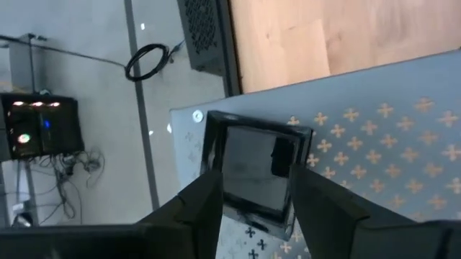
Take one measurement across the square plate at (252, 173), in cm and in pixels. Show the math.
Real size ≈ 6.5 cm
Opposite edges: (242, 222), (260, 119)
Size in the image = √((260 - 242)² + (222 - 119)²) = 105 px
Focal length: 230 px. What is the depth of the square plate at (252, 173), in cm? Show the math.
Depth = focal length × real size / size in the image = 230 × 6.5 / 105 = 14.2 cm
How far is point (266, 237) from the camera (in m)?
0.15
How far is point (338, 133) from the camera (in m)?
0.13
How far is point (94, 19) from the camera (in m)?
1.77
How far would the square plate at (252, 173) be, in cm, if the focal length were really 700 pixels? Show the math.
Depth = focal length × real size / size in the image = 700 × 6.5 / 105 = 43.3 cm
